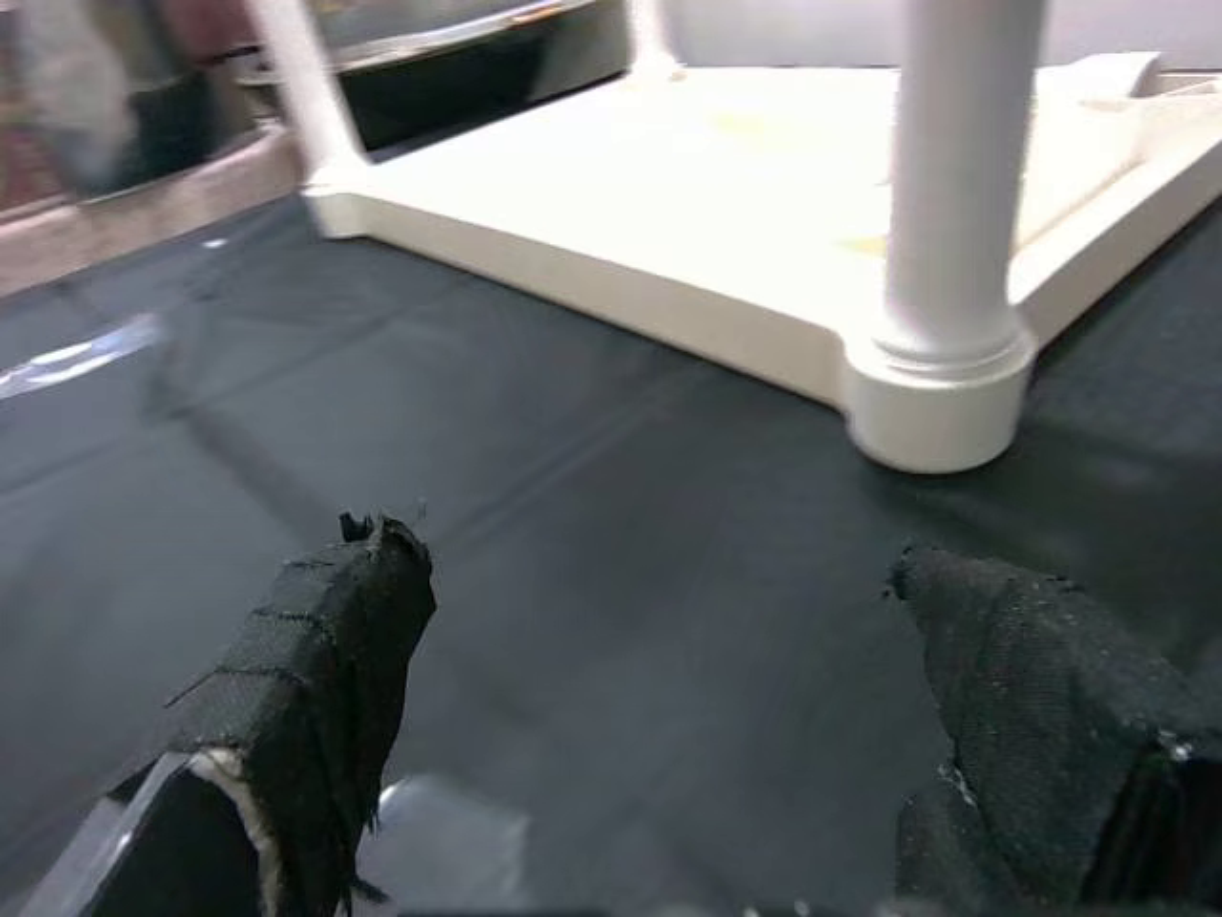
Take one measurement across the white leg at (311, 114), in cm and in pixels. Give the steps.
Actual span ≈ 3.8 cm
Endpoints: (293, 120), (346, 104)
Span in the image = √((346 − 293)² + (120 − 104)²) = 55 px
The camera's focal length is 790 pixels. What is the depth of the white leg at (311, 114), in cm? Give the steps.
Distance from the camera = focal length × actual span ÷ span in the image = 790 × 3.8 ÷ 55 = 54.6 cm
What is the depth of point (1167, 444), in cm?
22.8
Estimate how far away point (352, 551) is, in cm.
9.1
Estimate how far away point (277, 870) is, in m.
0.07
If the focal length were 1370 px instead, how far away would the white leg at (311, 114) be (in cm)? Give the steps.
Distance from the camera = focal length × actual span ÷ span in the image = 1370 × 3.8 ÷ 55 = 94.7 cm
